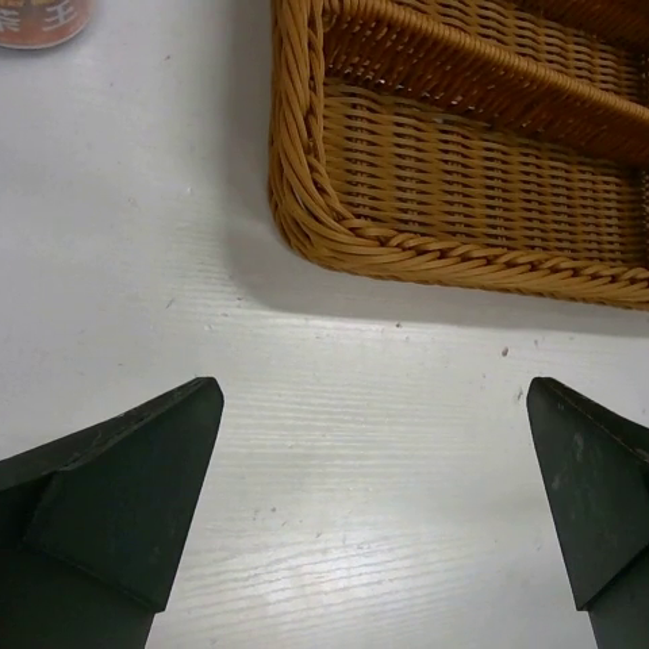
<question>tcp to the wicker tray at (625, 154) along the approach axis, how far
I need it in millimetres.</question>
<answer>About 220 millimetres along the axis.</answer>
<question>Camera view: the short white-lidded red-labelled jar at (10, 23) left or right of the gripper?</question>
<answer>For the short white-lidded red-labelled jar at (10, 23), it's left.</answer>
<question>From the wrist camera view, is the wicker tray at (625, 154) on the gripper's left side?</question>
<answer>no</answer>
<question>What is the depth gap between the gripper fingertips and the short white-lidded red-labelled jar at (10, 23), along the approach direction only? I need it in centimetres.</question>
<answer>Roughly 12.8 centimetres ahead of the tips.</answer>
